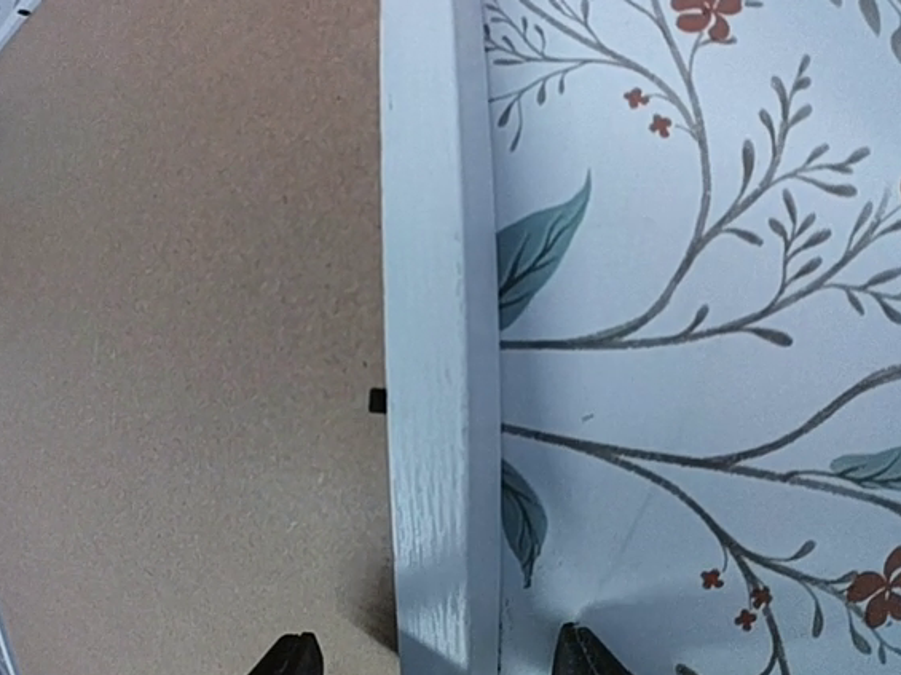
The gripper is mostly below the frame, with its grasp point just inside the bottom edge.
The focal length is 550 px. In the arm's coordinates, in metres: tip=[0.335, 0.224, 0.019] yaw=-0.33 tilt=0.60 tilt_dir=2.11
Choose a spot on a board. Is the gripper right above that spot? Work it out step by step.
Board: pixel (171, 351)
Spot straight below the gripper: (434, 658)
Offset right in the picture ≈ -0.077 m
Offset up in the picture ≈ 0.059 m
Picture right, in the arm's axes = (cos(yaw), sin(yaw)) = (cos(-0.33), sin(-0.33)) = (0.946, -0.324)
Picture up, in the arm's axes = (-sin(yaw), cos(yaw)) = (0.324, 0.946)
Move = offset right × picture right + offset up × picture up = -0.077 × (0.946, -0.324) + 0.059 × (0.324, 0.946) = (-0.054, 0.081) m
Target = tip + move = (0.335, 0.224) + (-0.054, 0.081) = (0.281, 0.305) m
Length of the move = √((-0.054)² + 0.081²) = 0.097 m
Lined up (within 0.02 m)? 0.097 ≥ 0.02, so no
